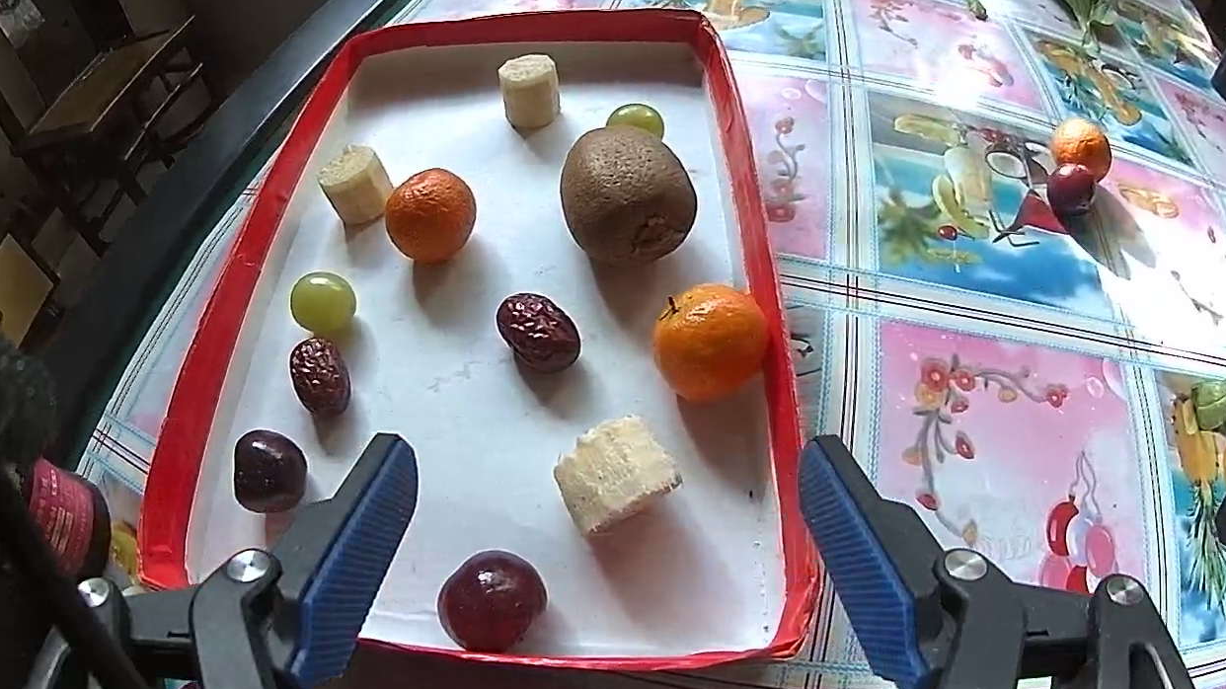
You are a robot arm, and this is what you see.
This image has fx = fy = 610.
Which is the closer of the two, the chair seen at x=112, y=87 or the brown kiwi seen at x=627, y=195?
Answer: the brown kiwi
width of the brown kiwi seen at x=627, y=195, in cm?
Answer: 4.6 cm
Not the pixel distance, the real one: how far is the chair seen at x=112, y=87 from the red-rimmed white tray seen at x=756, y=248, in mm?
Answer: 1398 mm
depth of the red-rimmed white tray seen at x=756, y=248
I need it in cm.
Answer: 20.8 cm
